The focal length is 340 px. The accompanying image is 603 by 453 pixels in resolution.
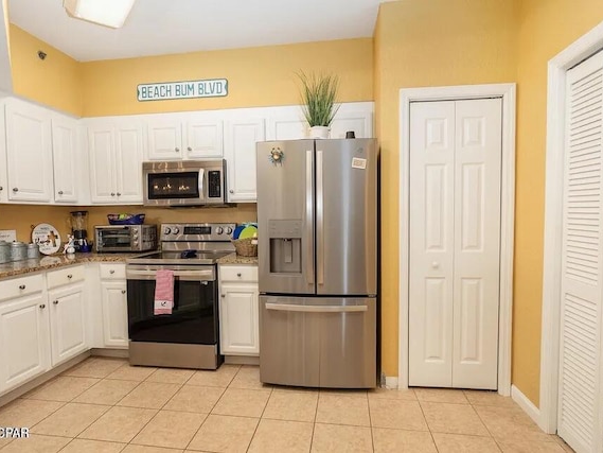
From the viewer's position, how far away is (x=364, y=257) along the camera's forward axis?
2304mm

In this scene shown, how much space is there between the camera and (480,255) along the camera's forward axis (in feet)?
7.57

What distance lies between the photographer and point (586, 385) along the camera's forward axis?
5.57ft

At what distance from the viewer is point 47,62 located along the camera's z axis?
9.33ft

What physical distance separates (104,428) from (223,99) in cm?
265

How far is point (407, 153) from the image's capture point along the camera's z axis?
2318 mm

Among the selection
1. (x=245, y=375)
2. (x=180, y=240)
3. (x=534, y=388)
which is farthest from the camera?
(x=180, y=240)

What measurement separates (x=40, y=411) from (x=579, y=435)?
3106mm

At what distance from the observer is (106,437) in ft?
6.10

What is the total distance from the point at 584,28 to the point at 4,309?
3544mm

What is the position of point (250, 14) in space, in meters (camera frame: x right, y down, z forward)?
(-0.39, -1.60, 2.52)

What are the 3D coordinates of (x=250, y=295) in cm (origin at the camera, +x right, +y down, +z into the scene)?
(-41, 55, 268)

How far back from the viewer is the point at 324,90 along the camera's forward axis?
2.58 m

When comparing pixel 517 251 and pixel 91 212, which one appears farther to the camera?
pixel 91 212

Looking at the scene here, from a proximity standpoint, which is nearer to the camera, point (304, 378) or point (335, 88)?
point (304, 378)

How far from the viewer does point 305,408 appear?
7.11 feet

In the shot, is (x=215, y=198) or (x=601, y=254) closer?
(x=601, y=254)

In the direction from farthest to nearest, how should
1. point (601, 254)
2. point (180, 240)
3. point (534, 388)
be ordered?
point (180, 240) → point (534, 388) → point (601, 254)

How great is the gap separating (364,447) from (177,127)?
110 inches

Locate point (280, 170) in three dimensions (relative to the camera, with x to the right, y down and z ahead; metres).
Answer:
(-0.15, -0.39, 2.34)

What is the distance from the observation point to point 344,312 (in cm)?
231

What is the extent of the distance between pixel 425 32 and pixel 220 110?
5.64ft

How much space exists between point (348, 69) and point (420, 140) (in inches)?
42.4
